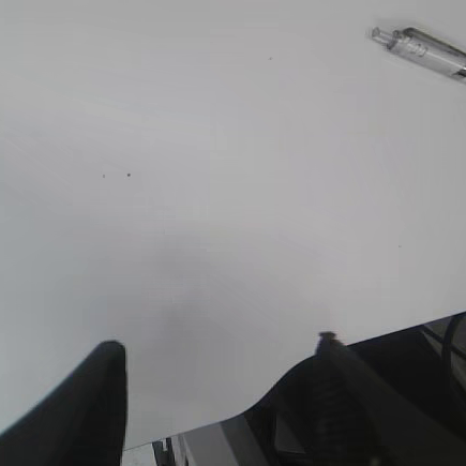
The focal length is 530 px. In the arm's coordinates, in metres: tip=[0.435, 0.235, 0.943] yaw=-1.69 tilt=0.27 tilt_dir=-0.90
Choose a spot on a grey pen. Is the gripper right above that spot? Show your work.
Grey pen: at (410, 43)
Spot straight below the gripper: (155, 240)
Offset right in the image ≈ 0.140 m
Offset up in the image ≈ 0.107 m
Image right, in the arm's axes = (cos(yaw), sin(yaw)) = (cos(-1.69), sin(-1.69)) = (-0.119, -0.993)
Image up, in the arm's axes = (-sin(yaw), cos(yaw)) = (0.993, -0.119)
Move = offset right × image right + offset up × image up = 0.140 × (-0.119, -0.993) + 0.107 × (0.993, -0.119) = (0.090, -0.152) m
Goal = tip + move = (0.435, 0.235) + (0.090, -0.152) = (0.525, 0.083) m
Length of the move = √(0.090² + (-0.152)²) = 0.177 m
Lined up (within 0.02 m)? 0.177 ≥ 0.02, so no
